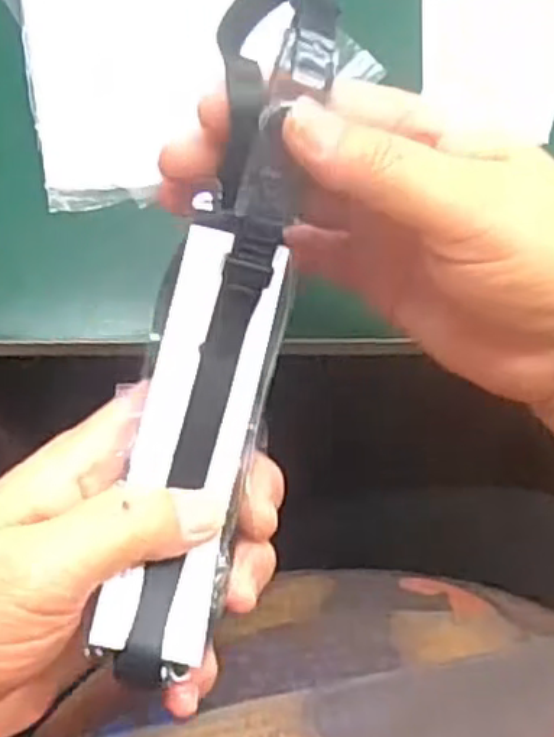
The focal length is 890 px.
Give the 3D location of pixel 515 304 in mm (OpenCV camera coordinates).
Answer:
(70, -19, 262)

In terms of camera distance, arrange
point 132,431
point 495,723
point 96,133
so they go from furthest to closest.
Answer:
point 96,133
point 132,431
point 495,723

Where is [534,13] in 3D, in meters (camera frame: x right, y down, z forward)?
(0.123, -0.169, 0.417)

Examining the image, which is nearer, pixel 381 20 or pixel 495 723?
pixel 495 723

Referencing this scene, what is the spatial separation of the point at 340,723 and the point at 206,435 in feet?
0.303

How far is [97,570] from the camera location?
0.254 metres

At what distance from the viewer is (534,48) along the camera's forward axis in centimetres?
41.2

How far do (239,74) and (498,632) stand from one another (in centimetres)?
22.7

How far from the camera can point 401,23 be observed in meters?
0.413

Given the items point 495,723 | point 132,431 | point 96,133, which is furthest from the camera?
point 96,133

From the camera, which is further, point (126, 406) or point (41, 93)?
point (41, 93)

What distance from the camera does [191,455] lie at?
285 mm

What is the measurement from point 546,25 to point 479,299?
0.218 meters

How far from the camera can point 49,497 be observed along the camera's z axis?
273 mm

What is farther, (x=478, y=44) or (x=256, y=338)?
(x=478, y=44)

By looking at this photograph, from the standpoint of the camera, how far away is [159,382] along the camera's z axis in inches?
11.19

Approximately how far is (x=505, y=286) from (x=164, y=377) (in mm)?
109

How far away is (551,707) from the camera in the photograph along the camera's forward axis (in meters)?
0.242

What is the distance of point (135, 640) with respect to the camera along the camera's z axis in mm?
260

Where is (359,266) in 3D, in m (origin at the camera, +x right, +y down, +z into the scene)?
(0.030, -0.037, 0.323)

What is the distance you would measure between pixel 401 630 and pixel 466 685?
92mm

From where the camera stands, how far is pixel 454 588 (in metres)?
0.430
